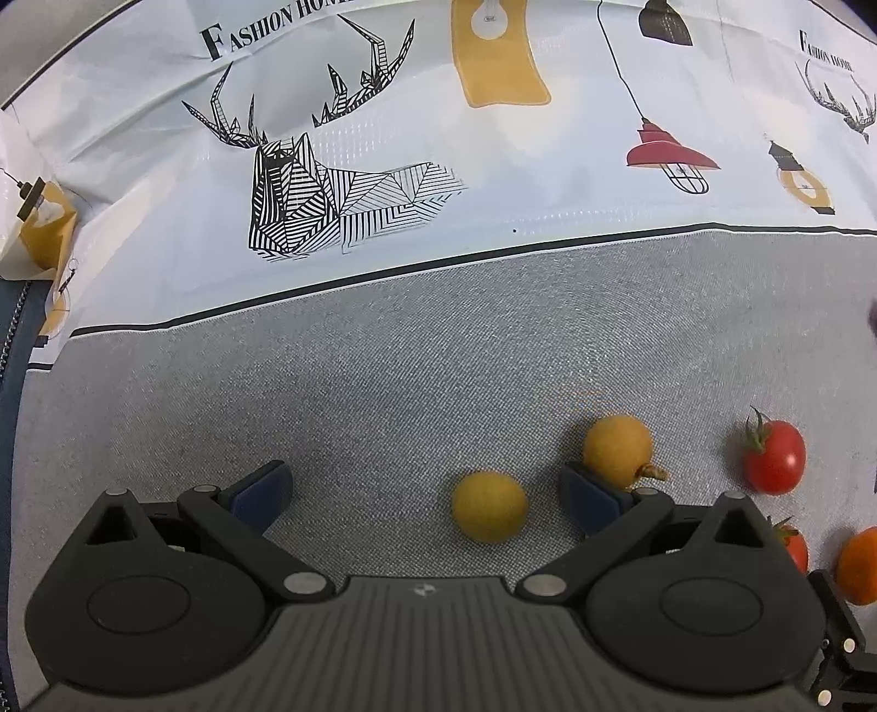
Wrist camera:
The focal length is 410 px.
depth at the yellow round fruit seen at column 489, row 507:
13 centimetres.
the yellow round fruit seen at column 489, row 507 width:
3 centimetres.
